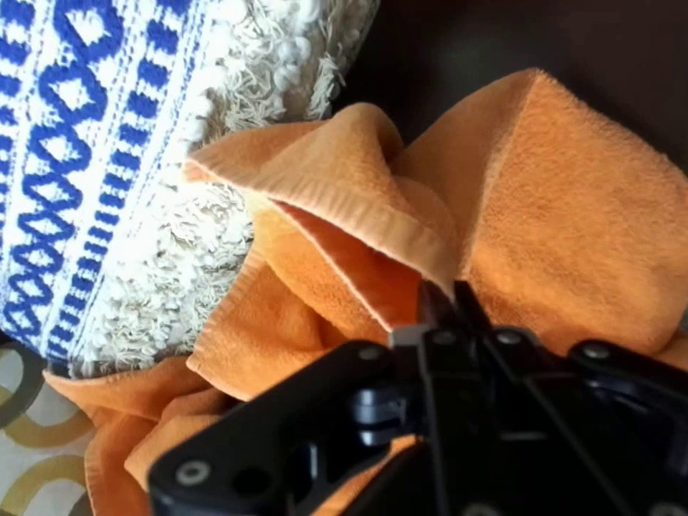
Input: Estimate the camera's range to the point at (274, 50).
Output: The point at (274, 50) sits about 12.1 in away.
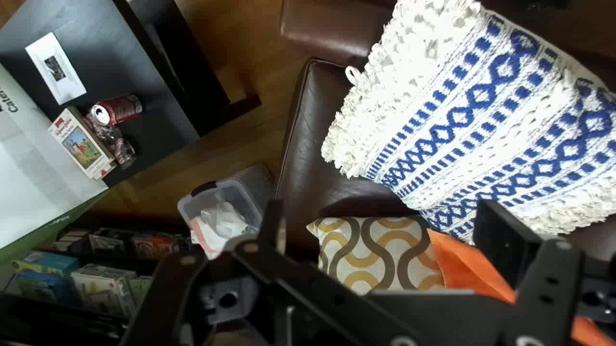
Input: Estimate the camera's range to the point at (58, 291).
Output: The point at (58, 291) sits about 62.8 in away.
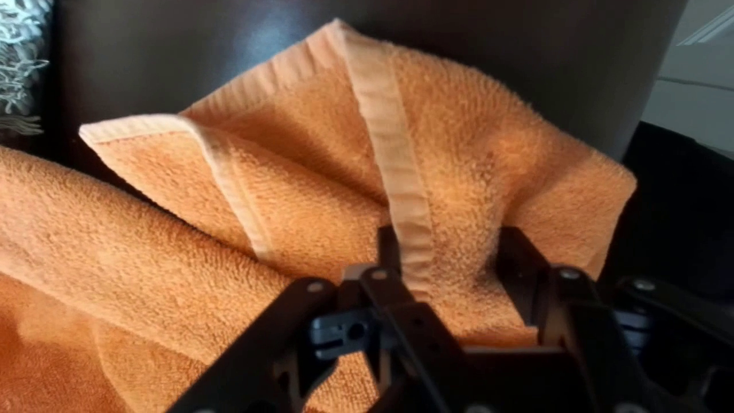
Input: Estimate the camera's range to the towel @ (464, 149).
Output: The towel @ (464, 149) sits about 5.8 in away.
